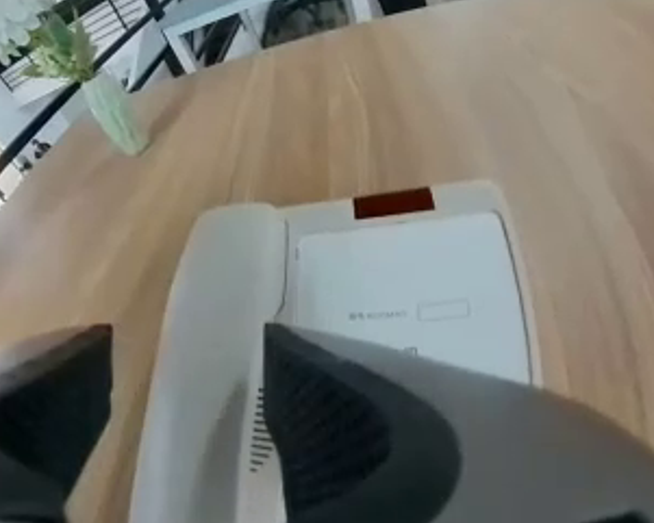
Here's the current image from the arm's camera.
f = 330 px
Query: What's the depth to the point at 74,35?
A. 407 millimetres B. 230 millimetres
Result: B
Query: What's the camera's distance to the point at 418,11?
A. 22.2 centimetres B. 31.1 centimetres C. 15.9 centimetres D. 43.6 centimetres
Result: D
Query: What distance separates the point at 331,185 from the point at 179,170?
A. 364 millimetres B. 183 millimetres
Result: B
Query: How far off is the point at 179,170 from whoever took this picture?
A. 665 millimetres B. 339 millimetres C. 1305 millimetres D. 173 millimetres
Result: B
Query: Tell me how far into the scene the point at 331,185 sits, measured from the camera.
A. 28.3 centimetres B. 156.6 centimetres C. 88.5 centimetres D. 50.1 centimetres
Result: A
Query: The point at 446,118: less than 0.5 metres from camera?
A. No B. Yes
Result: B
